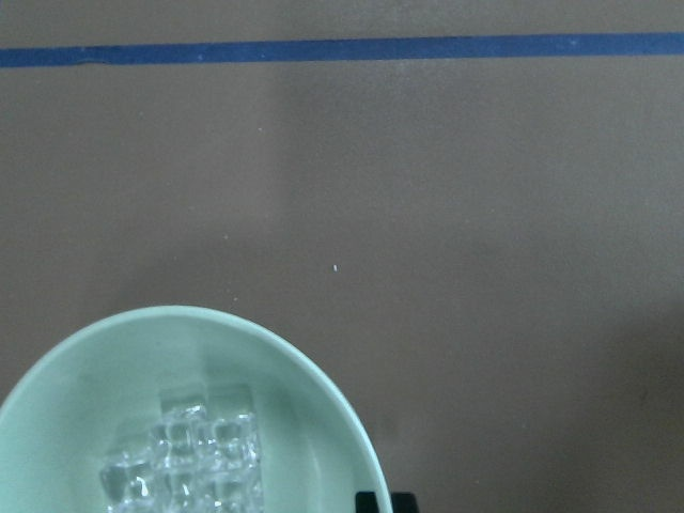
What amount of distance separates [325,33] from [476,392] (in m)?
0.173

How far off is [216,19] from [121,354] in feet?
0.519

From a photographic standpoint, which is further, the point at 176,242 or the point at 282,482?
the point at 176,242

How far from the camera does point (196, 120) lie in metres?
0.230

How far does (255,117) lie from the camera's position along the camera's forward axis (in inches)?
8.95

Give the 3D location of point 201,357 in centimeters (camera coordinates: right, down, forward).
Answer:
(-5.7, 4.1, 19.9)

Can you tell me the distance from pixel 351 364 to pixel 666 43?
195 millimetres

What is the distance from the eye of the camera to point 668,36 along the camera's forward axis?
0.698ft

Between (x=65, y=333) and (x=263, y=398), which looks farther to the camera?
(x=65, y=333)

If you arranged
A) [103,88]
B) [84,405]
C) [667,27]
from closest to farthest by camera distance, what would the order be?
[84,405] → [667,27] → [103,88]

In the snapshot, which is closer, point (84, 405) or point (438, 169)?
point (84, 405)

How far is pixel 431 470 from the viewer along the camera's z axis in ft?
0.669

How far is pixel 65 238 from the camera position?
0.231 m

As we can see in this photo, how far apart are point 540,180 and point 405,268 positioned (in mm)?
69

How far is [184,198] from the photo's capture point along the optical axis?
227mm

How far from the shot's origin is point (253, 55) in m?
0.230

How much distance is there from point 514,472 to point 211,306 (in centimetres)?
14.6

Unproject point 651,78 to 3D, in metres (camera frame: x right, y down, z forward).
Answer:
(0.132, -0.076, 0.211)

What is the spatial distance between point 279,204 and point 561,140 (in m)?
0.126

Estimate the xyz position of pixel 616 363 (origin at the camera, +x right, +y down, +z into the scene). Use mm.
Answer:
(111, 44, 201)

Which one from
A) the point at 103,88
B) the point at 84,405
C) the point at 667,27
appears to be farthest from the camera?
the point at 103,88

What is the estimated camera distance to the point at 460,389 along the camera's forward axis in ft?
0.676

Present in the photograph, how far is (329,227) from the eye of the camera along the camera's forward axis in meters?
0.219
